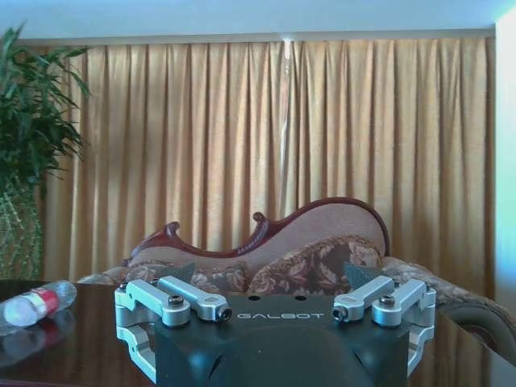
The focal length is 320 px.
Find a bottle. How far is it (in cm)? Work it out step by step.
Location: (24, 310)
Endpoints: (32, 289), (43, 317)
Size in the image = sqrt((43 - 32)**2 + (317 - 289)**2) = 30 px
Real size ~ 5.8 cm
Distance = focal length * real size / size in the image = 320 * 5.8 / 30 = 61.9 cm
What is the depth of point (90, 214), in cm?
266.1
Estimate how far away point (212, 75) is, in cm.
261.6
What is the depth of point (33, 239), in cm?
206.3
